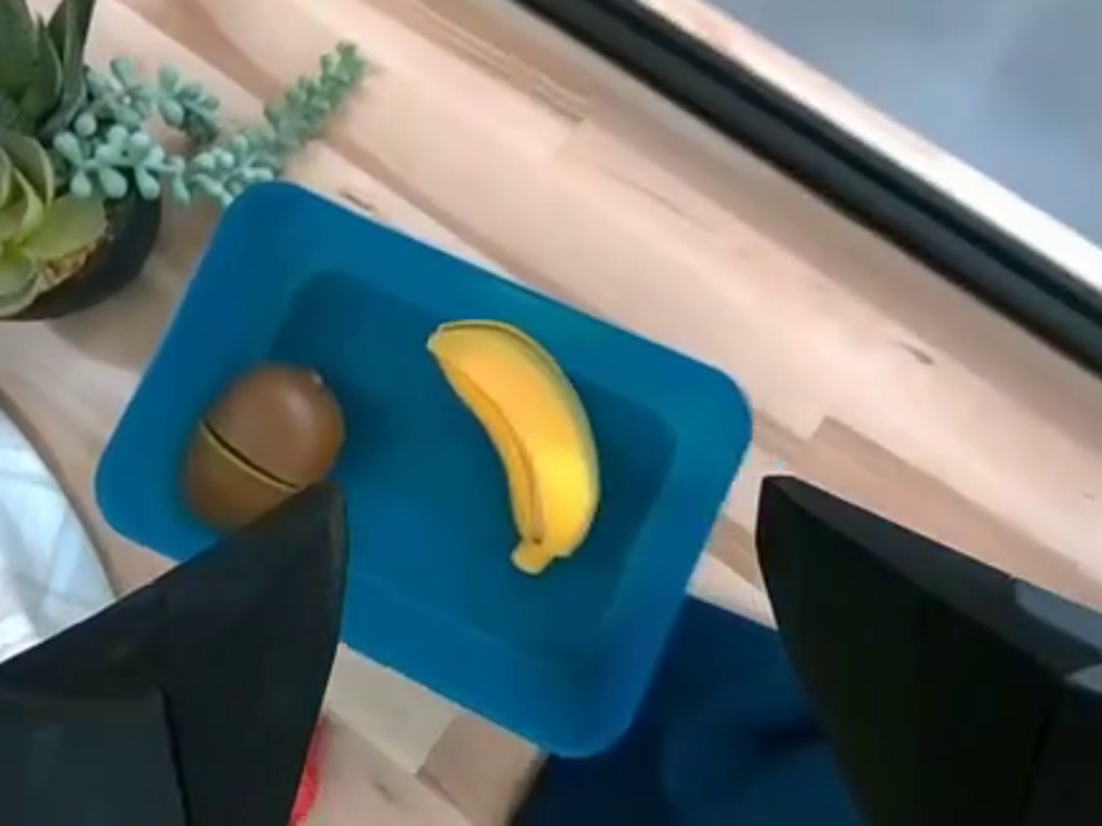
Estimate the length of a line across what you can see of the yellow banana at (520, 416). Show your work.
True size ~ 9.0 cm
Edge pixels: (482, 320), (574, 550)
Size in pixels = sqrt((574 - 482)**2 + (550 - 320)**2) = 248 px
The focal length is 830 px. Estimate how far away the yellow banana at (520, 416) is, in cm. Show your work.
Depth = focal length * true size / size in pixels = 830 * 9.0 / 248 = 30.1 cm
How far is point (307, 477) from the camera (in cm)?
28.7
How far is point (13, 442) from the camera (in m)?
0.325
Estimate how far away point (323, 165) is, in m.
0.344
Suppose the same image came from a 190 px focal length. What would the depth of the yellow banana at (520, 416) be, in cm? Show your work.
Depth = focal length * true size / size in pixels = 190 * 9.0 / 248 = 6.9 cm
